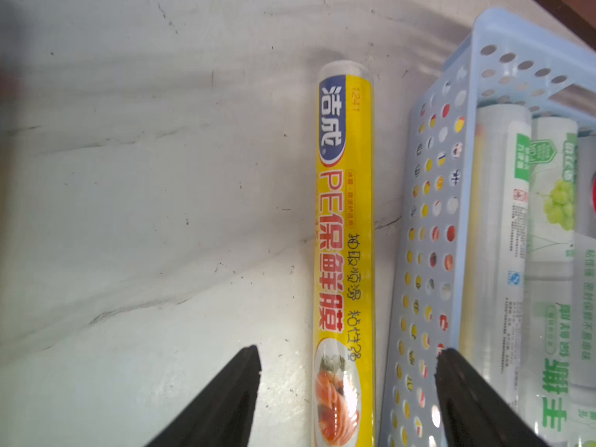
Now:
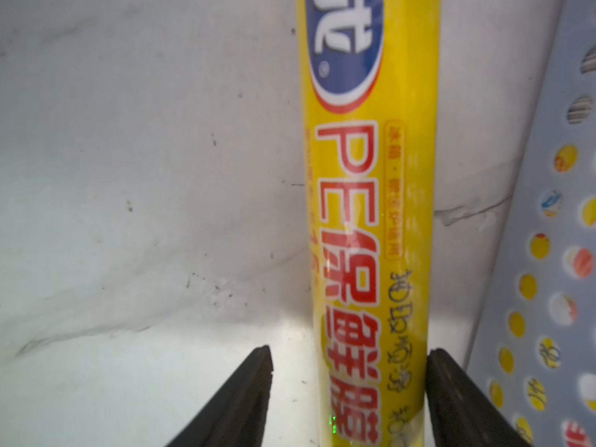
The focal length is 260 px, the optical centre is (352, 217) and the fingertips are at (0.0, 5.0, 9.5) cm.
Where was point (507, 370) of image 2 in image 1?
[406, 306]
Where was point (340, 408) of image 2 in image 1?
[323, 311]
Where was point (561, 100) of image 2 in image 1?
[412, 168]
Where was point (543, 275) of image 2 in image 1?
[413, 248]
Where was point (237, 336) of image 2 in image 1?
[244, 304]
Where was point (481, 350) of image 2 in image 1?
[396, 299]
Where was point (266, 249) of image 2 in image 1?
[265, 247]
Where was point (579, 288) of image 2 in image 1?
[423, 246]
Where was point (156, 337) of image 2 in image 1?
[190, 307]
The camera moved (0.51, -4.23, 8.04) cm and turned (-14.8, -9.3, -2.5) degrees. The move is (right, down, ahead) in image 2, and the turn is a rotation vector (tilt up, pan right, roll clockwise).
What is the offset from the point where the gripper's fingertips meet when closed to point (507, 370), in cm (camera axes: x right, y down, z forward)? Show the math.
In image 1: (406, 306)
Lens distortion: small
Corrected for the turn = (406, 306) rotated by (14.8, 9.3, 2.5) degrees = (445, 241)
Parallax in y = 241 - 370 = -129 px
Pixels from centre = 241 - 217 = 24 px
Depth = (focal length * move down - pixels from centre * move ahead) / parallax = (260 * (-4.23) - 24 * 8.04) / (-129) = (-1099.8 - 192.96) / (-129) = -1292.76 / (-129) = 10.0 cm
Right of the camera ~ 6.0 cm
Down from the camera ~ 5.6 cm
Offset = (right, down, depth) - fingertips = (6.0, 5.6, 10.0) - (0.0, 5.0, 9.5) = (6.0, 0.6, 0.5) cm
Between the fingers? no
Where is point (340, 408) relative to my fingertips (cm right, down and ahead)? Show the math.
In image 1: (323, 311)
Lens distortion: small
Corrected for the turn = (323, 311) rotated by (14.8, 9.3, 2.5) degrees = (364, 239)
Parallax in y = 239 - 408 = -169 px
Pixels from centre = 239 - 217 = 22 px
Depth = (focal length * move down - pixels from centre * move ahead) / parallax = (260 * (-4.23) - 22 * 8.04) / (-169) = (-1099.8 - 176.88) / (-169) = -1276.68 / (-169) = 7.6 cm
Right of the camera ~ -0.4 cm
Down from the camera ~ 5.2 cm
Offset = (right, down, depth) - fingertips = (-0.4, 5.2, 7.6) - (0.0, 5.0, 9.5) = (-0.4, 0.2, -1.9) cm
Between the fingers? yes
